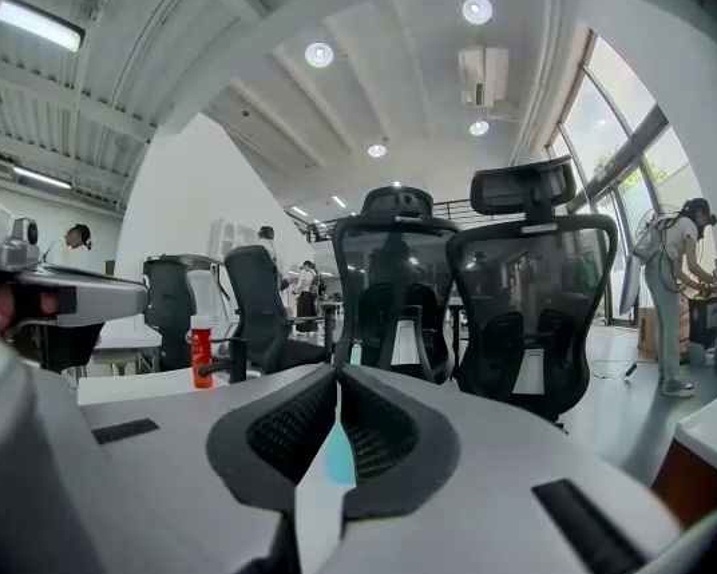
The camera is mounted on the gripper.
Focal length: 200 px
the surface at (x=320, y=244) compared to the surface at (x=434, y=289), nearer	surface at (x=434, y=289)
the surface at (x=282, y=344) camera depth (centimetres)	89.1
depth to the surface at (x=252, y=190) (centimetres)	334.4
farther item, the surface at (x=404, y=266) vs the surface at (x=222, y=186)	surface at (x=222, y=186)
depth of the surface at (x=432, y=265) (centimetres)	75.2
